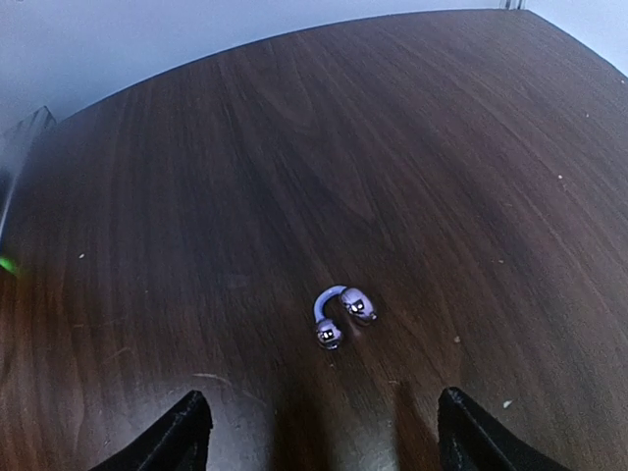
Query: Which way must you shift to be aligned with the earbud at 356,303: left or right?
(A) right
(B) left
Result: (A)
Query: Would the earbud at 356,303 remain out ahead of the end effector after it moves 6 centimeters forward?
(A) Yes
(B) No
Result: (B)
